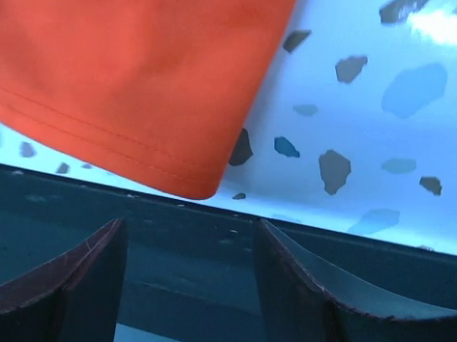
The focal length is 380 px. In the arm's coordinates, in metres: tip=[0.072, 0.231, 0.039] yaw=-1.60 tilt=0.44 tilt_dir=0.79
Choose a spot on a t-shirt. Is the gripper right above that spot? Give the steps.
T-shirt: at (125, 56)
Going straight down, the gripper lands at: (211, 187)
Error right in the picture ≈ -0.028 m
Error up in the picture ≈ 0.060 m
Picture right, in the arm's axes = (cos(yaw), sin(yaw)) = (cos(-1.60), sin(-1.60)) = (-0.029, -1.000)
Picture up, in the arm's axes = (-sin(yaw), cos(yaw)) = (1.000, -0.029)
Move = error right × picture right + error up × picture up = -0.028 × (-0.029, -1.000) + 0.060 × (1.000, -0.029) = (0.061, 0.026) m
Target = tip + move = (0.072, 0.231) + (0.061, 0.026) = (0.133, 0.257) m
Distance to move = √(0.061² + 0.026²) = 0.066 m
Lined up (within 0.02 m)? 0.066 ≥ 0.02, so no
